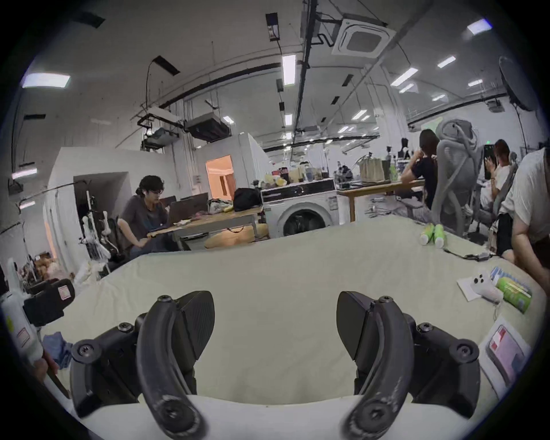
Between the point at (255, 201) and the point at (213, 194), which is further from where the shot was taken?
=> The point at (213, 194)
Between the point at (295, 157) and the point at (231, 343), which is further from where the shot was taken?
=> The point at (295, 157)
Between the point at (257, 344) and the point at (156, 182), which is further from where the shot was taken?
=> The point at (156, 182)
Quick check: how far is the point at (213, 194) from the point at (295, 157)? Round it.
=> 418 centimetres
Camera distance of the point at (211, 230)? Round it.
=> 118 centimetres
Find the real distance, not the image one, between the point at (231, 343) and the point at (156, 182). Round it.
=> 150 centimetres
